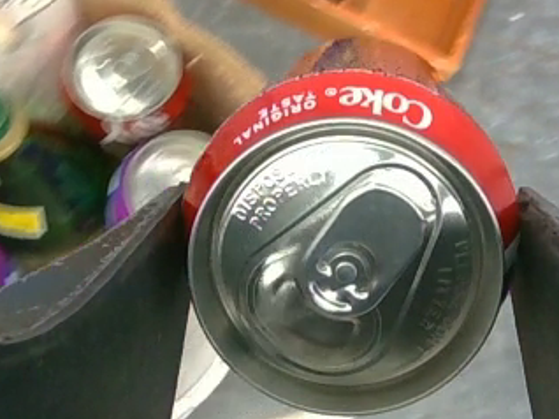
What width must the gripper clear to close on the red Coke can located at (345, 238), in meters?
Best guess: 0.061 m.
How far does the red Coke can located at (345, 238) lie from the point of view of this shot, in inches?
That's 4.6 in.
